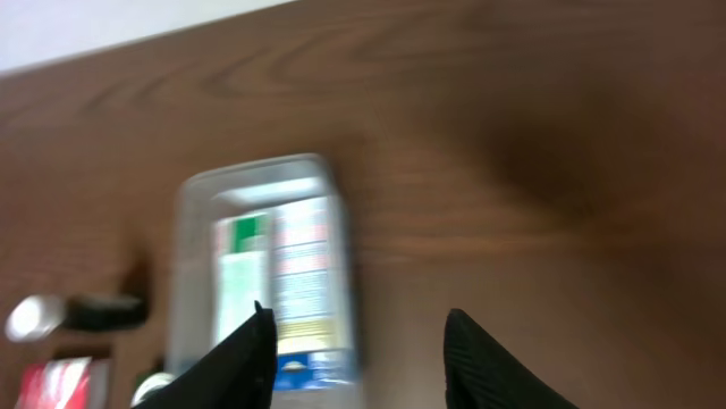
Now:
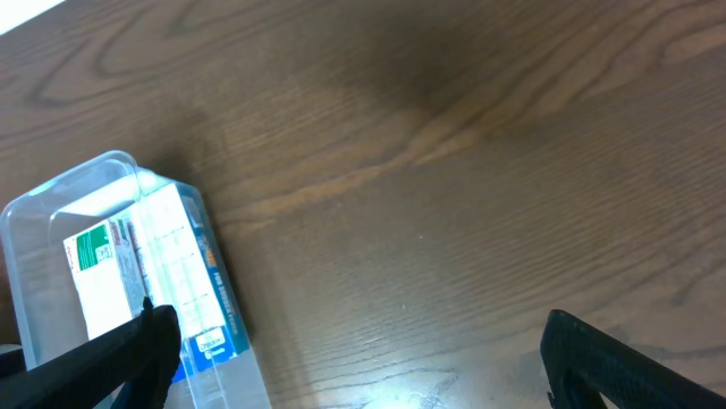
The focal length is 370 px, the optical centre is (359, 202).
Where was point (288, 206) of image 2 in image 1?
[431, 248]
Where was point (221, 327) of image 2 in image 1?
[342, 351]
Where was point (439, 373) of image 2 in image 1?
out of view
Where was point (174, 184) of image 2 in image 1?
[334, 196]
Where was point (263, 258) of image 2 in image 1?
[392, 292]
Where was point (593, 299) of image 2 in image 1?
out of view
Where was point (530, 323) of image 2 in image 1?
out of view
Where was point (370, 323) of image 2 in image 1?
hidden
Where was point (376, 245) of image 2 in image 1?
[515, 316]
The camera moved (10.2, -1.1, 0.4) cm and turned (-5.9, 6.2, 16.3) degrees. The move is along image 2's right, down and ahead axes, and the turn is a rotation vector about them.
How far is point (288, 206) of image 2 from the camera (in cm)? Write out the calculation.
Match in image 1: (431, 248)
Lens distortion: small
Corrected for the turn = (431, 248) rotated by (5.9, -6.2, -16.3) degrees = (395, 194)
Parallax in x = 395 - 288 = 107 px
Pixels from centre = 395 - 359 = 36 px
Depth = (focal length · move right - pixels from centre · move ahead) / parallax = (370 · 10.2 - 36 · 0.4) / 107 = (3774 - 14.4) / 107 = 3759.6 / 107 = 35.1 cm
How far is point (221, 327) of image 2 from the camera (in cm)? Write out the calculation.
Match in image 1: (342, 351)
Lens distortion: small
Corrected for the turn = (342, 351) rotated by (5.9, -6.2, -16.3) degrees = (340, 314)
Parallax in x = 340 - 221 = 119 px
Pixels from centre = 340 - 359 = -19 px
Depth = (focal length · move right - pixels from centre · move ahead) / parallax = (370 · 10.2 - (-19) · 0.4) / 119 = (3774 - (-7.6)) / 119 = 3781.6 / 119 = 31.8 cm
